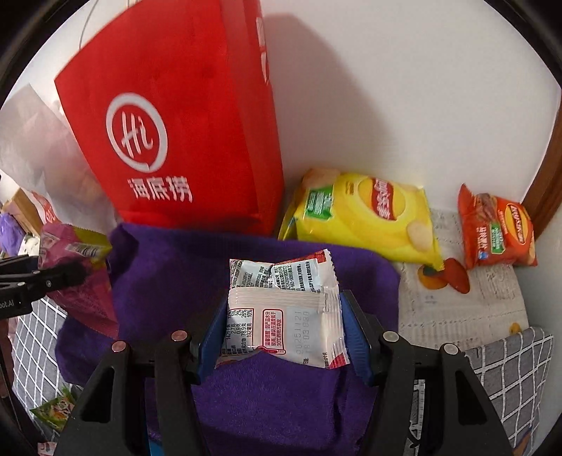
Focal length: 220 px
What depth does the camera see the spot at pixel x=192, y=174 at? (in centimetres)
Approx. 17 cm
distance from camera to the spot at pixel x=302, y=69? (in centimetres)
Approx. 18 cm
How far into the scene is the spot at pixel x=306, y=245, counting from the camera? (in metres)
Approx. 0.20 m
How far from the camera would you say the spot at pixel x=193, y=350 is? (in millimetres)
Approx. 67 mm
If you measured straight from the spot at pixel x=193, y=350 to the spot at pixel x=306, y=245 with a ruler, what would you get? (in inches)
Approx. 6 in
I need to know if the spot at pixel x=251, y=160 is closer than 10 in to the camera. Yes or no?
Yes
